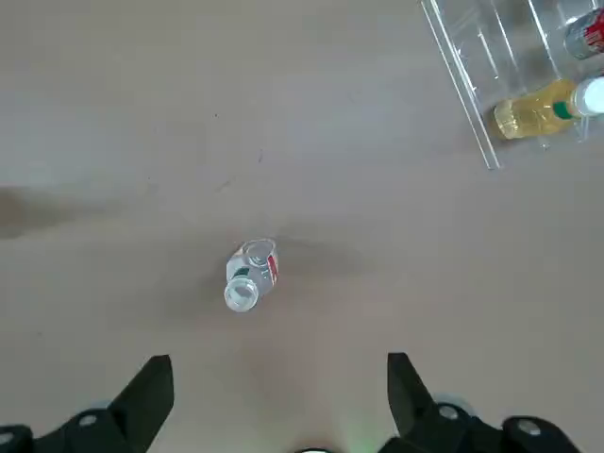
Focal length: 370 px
Q1. How far off is the spot at pixel <539, 205> from whoever took this picture (centimetres)? Reply in plain English.
A1. The spot at pixel <539, 205> is at a depth of 60.9 cm.

Q2. Camera distance of the spot at pixel <446, 276> (centimetres)? Reply in plain English.
A2. The spot at pixel <446, 276> is at a depth of 63.4 cm.

Q3. please estimate depth for the spot at pixel <401, 72>
Answer in centimetres. Reply in plain English.
A3. The camera's distance to the spot at pixel <401, 72> comes out to 58.1 cm.

Q4. Determine whether the spot at pixel <380, 327> is positioned at a distance of less than 100 cm from the camera. (Y/N)
A4. Y

Q5. What distance separates the spot at pixel <414, 312> from the camera (centimetres)? Reply in plain English.
A5. The image puts the spot at pixel <414, 312> at a depth of 64.6 cm.

Q6. So how far away from us is the spot at pixel <417, 41> in this picture (centimetres)? Reply in plain English.
A6. The distance between the lens and the spot at pixel <417, 41> is 57.2 cm.

Q7. Is the spot at pixel <507, 309> more than 200 cm from where the picture was taken? (Y/N)
A7. N

